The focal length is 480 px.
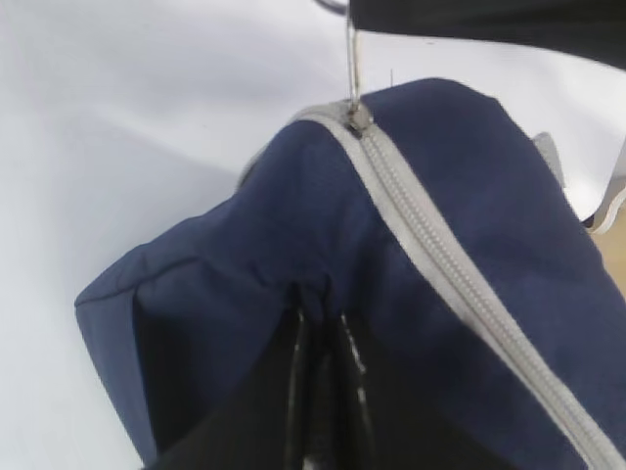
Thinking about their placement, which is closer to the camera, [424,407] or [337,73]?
[424,407]

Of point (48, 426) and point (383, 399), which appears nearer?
point (383, 399)

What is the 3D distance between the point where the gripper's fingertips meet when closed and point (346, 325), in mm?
19

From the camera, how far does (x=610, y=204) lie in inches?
46.71

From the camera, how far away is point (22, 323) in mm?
291

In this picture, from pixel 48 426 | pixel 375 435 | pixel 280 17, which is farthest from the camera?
pixel 280 17

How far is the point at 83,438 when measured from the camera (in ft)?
0.941

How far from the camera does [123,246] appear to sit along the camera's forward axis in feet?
1.030

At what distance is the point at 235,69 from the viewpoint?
1.182 feet

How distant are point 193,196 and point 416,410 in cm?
27.9

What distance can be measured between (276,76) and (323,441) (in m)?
0.312

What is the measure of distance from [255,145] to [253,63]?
0.065 metres

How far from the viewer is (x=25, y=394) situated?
0.284 m

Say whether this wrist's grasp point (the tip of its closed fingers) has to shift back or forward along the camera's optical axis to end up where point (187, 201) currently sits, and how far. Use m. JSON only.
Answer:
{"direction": "forward", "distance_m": 0.210}

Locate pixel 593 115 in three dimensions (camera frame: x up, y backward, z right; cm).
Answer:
(9.4, -43.9, 25.3)

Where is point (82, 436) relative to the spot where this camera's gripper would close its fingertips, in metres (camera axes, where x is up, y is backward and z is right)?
(-0.096, -0.166, -0.139)

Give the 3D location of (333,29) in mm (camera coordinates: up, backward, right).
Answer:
(152, -390, 16)

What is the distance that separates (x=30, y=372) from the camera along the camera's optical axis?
0.942ft

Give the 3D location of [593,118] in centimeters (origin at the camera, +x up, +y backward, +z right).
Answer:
(9.0, -43.8, 25.2)

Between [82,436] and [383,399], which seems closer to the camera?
[383,399]

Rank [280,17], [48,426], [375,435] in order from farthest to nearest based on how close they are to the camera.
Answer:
[280,17] > [48,426] > [375,435]

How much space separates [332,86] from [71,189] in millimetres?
201

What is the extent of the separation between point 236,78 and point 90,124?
4.19 inches

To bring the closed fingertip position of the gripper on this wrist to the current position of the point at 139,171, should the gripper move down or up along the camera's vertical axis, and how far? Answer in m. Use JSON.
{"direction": "up", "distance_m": 0.064}

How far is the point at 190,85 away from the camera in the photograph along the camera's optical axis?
348 millimetres

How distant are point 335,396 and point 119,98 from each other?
29.5 centimetres

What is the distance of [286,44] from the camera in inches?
14.80
